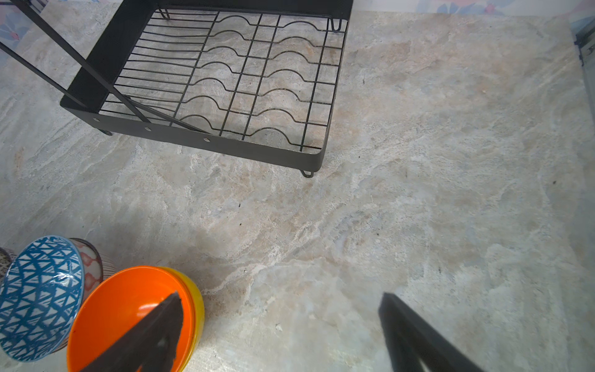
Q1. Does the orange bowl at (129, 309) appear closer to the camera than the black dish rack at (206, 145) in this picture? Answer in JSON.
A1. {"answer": true}

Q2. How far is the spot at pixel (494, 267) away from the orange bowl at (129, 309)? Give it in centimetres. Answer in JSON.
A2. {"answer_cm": 41.9}

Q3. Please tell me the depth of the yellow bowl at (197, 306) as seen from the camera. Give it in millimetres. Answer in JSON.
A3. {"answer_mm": 212}

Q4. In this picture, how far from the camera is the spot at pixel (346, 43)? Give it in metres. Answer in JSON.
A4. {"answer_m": 0.373}

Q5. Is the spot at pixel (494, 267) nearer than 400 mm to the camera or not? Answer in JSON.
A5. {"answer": true}

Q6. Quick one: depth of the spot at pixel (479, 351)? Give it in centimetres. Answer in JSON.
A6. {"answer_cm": 22.6}

